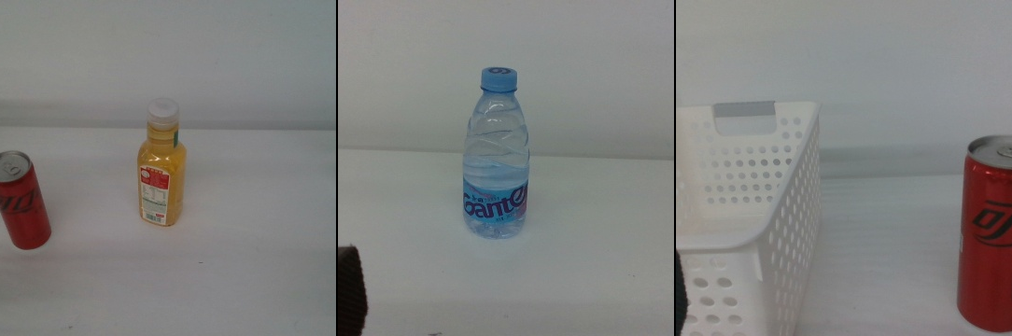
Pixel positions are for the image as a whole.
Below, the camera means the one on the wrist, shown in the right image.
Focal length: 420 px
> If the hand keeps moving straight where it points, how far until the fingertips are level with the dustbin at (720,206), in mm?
about 362 millimetres
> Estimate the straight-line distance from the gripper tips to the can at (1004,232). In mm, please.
about 203 millimetres
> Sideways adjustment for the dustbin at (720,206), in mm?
left by 139 millimetres
